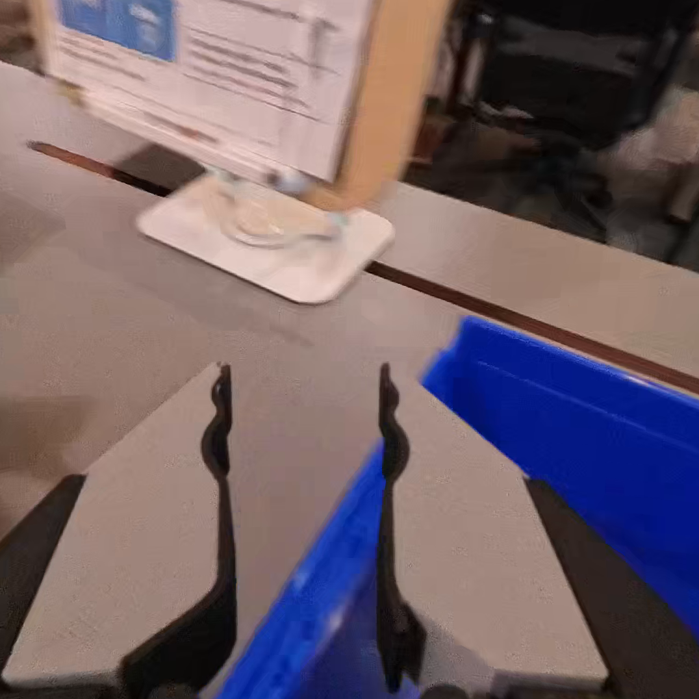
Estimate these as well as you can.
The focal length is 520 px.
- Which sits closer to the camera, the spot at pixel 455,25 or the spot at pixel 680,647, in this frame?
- The spot at pixel 680,647
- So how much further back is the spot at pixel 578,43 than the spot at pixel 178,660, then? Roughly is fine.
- Roughly 1.62 m
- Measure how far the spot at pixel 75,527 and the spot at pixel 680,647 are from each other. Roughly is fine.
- Roughly 0.09 m
